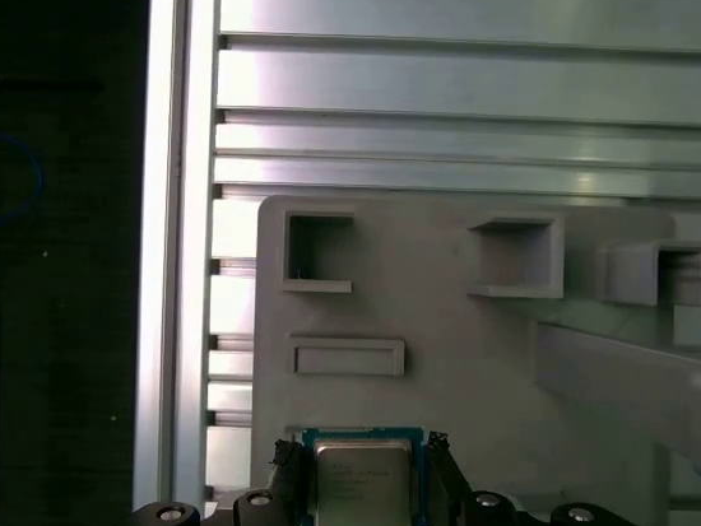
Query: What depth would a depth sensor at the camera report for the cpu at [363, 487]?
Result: 14.6 cm or so.
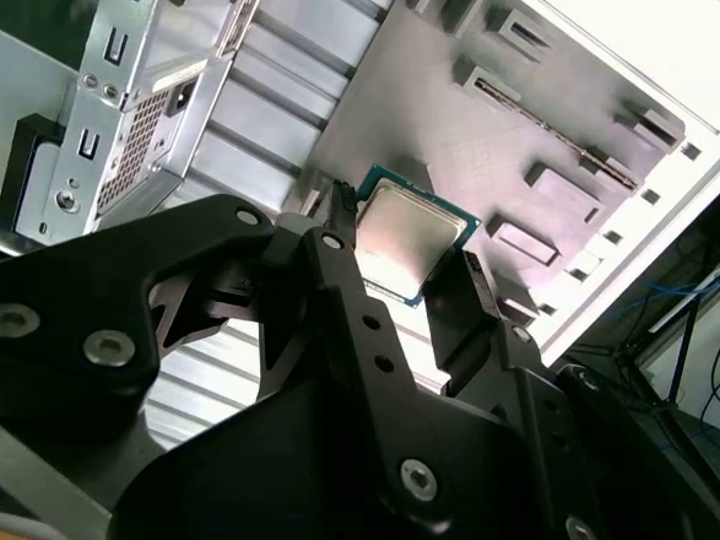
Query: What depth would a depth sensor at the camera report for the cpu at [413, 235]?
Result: 14.6 cm or so.
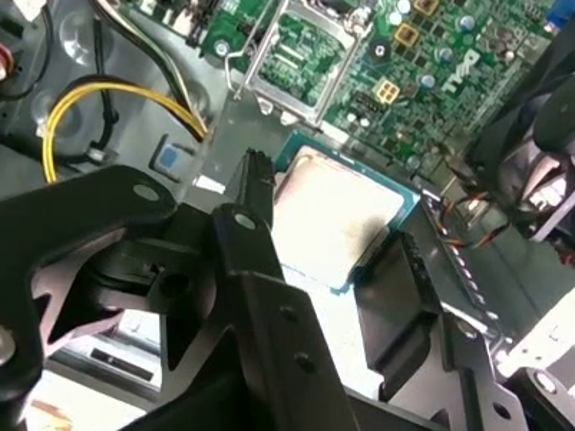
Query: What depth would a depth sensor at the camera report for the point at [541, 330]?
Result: 21.5 cm or so.
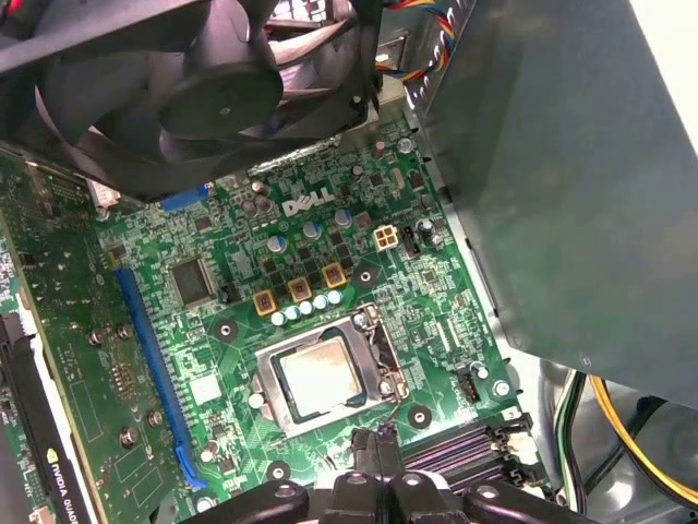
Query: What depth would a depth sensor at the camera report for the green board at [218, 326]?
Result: 21.7 cm or so.
